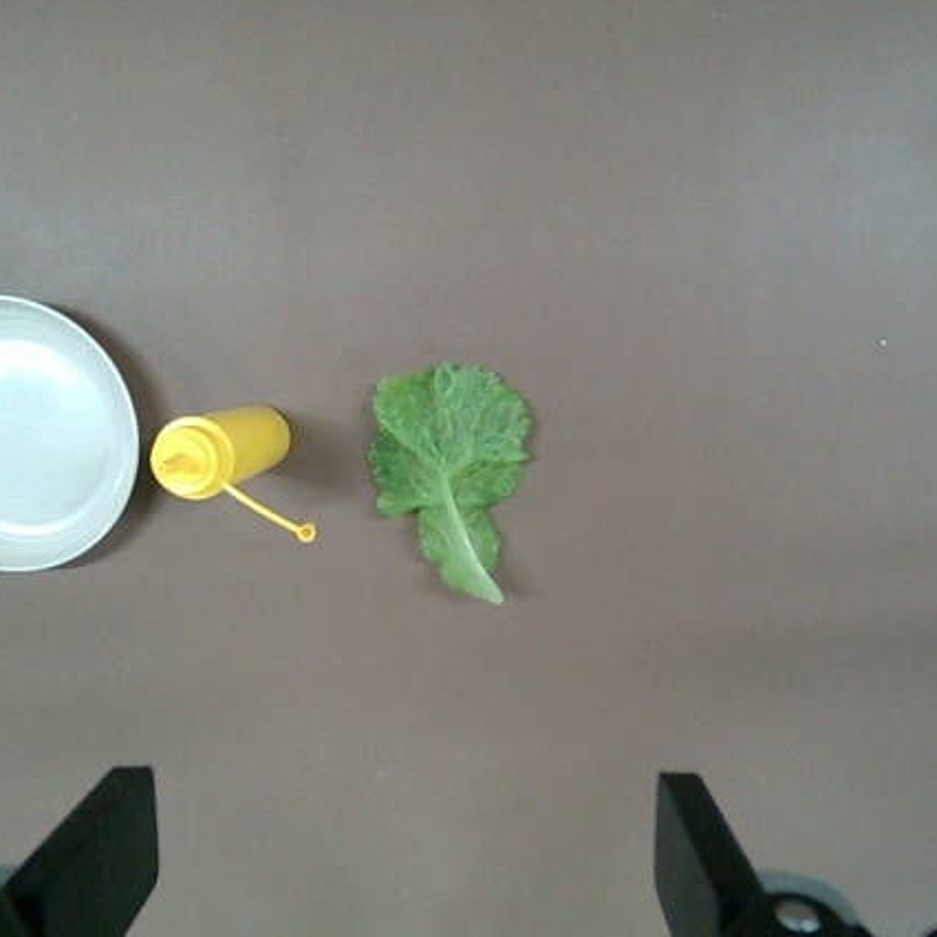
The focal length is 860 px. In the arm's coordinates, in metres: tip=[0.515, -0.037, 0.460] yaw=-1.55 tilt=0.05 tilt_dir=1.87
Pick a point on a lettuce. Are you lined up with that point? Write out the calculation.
Lettuce: at (455, 468)
Spot straight below the gripper: (481, 483)
Error right in the picture ≈ -0.018 m
Error up in the picture ≈ 0.011 m
Picture right, in the arm's axes = (cos(yaw), sin(yaw)) = (cos(-1.55), sin(-1.55)) = (0.021, -1.000)
Picture up, in the arm's axes = (-sin(yaw), cos(yaw)) = (1.000, 0.021)
Move = error right × picture right + error up × picture up = -0.018 × (0.021, -1.000) + 0.011 × (1.000, 0.021) = (0.011, 0.018) m
New position = tip + move = (0.515, -0.037) + (0.011, 0.018) = (0.526, -0.019) m
Length of the move = √(0.011² + 0.018²) = 0.021 m
Lined up (within 0.02 m)? 0.021 ≥ 0.02, so no
